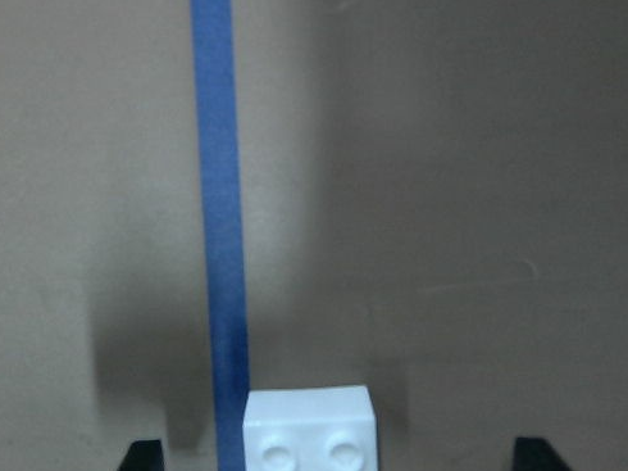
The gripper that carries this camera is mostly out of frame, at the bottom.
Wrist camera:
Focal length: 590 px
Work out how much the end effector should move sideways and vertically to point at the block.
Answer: 0.3 inches left, 0.3 inches up.
